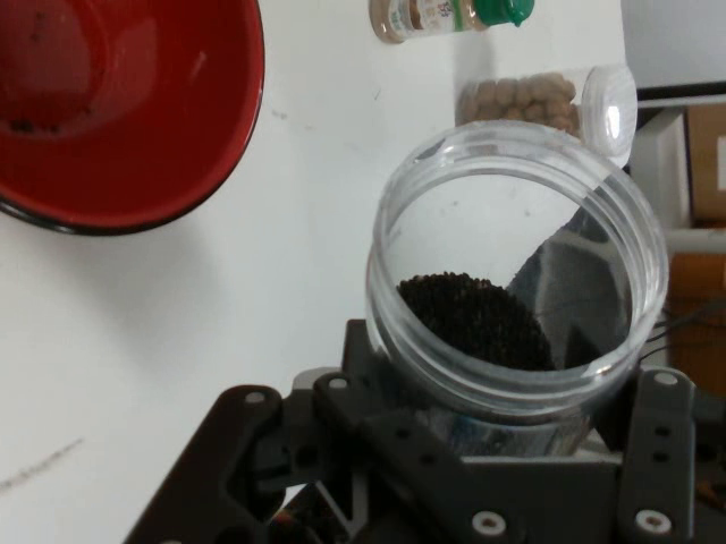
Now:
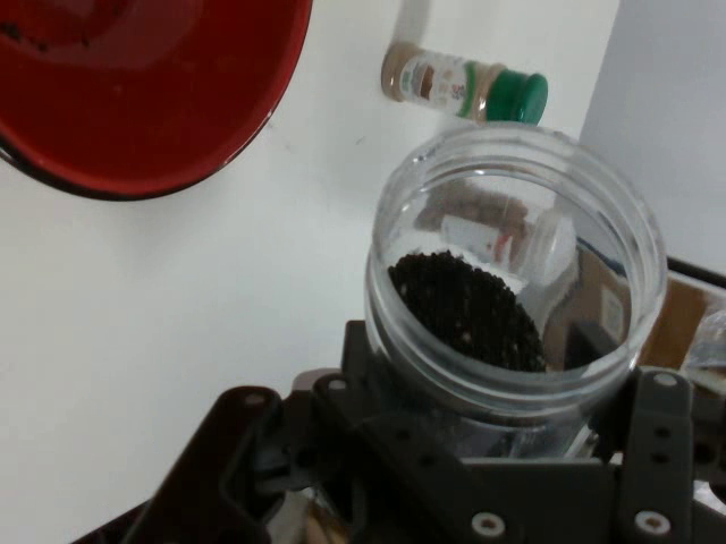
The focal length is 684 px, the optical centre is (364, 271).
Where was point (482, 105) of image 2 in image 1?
[472, 13]
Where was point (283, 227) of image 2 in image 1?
[333, 201]
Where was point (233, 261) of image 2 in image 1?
[299, 247]
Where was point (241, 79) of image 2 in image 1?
[222, 86]
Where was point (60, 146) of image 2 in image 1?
[86, 203]
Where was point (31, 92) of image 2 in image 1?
[54, 169]
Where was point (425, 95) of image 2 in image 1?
[418, 26]
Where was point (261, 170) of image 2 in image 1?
[291, 158]
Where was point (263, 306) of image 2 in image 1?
[345, 278]
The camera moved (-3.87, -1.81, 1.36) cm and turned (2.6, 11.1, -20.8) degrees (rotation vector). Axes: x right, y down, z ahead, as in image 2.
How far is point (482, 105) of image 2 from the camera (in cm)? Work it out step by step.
In image 1: (472, 13)
Lens distortion: small
Without the rotation = (472, 13) rotated by (-2.6, -11.1, 20.8) degrees = (417, 82)
Shift in x = 417 - 482 = -65 px
Pixels from centre = 417 - 364 = 53 px
Depth = (focal length * move right - pixels from centre * move ahead) / shift = (684 * (-3.87) - 53 * 1.36) / (-65) = (-2647.08 - 72.08) / (-65) = -2719.16 / (-65) = 41.8 cm
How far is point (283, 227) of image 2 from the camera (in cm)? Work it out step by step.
In image 1: (333, 201)
Lens distortion: small
Without the rotation = (333, 201) rotated by (-2.6, -11.1, 20.8) degrees = (223, 200)
Shift in x = 223 - 283 = -60 px
Pixels from centre = 223 - 364 = -141 px
Depth = (focal length * move right - pixels from centre * move ahead) / shift = (684 * (-3.87) - (-141) * 1.36) / (-60) = (-2647.08 - (-191.76)) / (-60) = -2455.32 / (-60) = 40.9 cm
